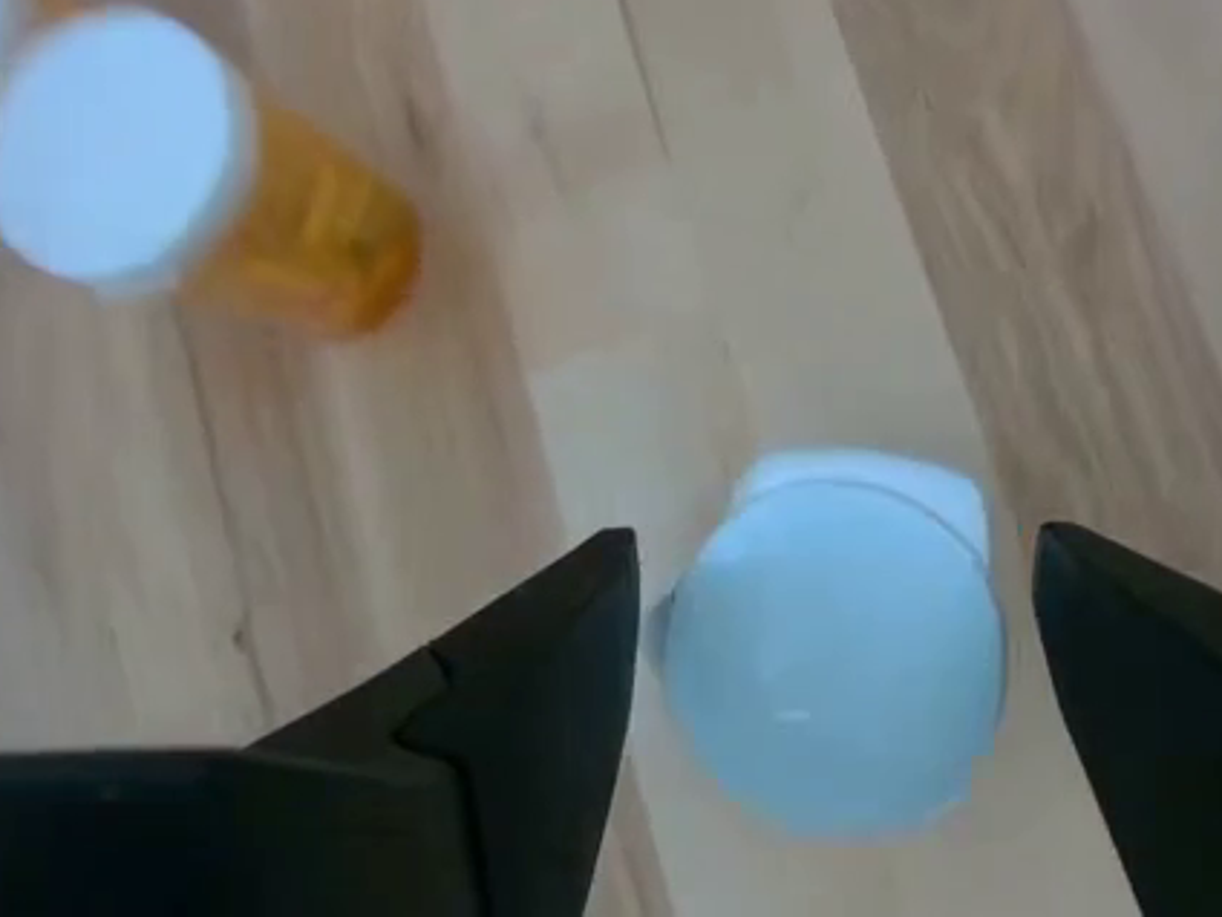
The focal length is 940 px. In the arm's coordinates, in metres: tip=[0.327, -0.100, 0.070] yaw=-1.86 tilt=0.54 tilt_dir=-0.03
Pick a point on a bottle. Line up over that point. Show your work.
Bottle: pixel (168, 185)
Where the gripper would land: (836, 572)
Error right in the picture ≈ -0.104 m
Error up in the picture ≈ 0.060 m
Picture right, in the arm's axes = (cos(yaw), sin(yaw)) = (cos(-1.86), sin(-1.86)) = (-0.285, -0.958)
Picture up, in the arm's axes = (-sin(yaw), cos(yaw)) = (0.958, -0.285)
Move = error right × picture right + error up × picture up = -0.104 × (-0.285, -0.958) + 0.060 × (0.958, -0.285) = (0.087, 0.083) m
Target = tip + move = (0.327, -0.100) + (0.087, 0.083) = (0.414, -0.017) m
Distance to move = √(0.087² + 0.083²) = 0.120 m
Already lined up (within 0.02 m)? 0.120 ≥ 0.02, so no
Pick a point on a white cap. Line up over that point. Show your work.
White cap: pixel (116, 142)
Where the gripper would land: (836, 572)
Error right in the picture ≈ -0.114 m
Error up in the picture ≈ 0.068 m
Picture right, in the arm's axes = (cos(yaw), sin(yaw)) = (cos(-1.86), sin(-1.86)) = (-0.285, -0.958)
Picture up, in the arm's axes = (-sin(yaw), cos(yaw)) = (0.958, -0.285)
Move = error right × picture right + error up × picture up = -0.114 × (-0.285, -0.958) + 0.068 × (0.958, -0.285) = (0.098, 0.090) m
Target = tip + move = (0.327, -0.100) + (0.098, 0.090) = (0.425, -0.010) m
Distance to move = √(0.098² + 0.090²) = 0.133 m
Already lined up (within 0.02 m)? 0.133 ≥ 0.02, so no
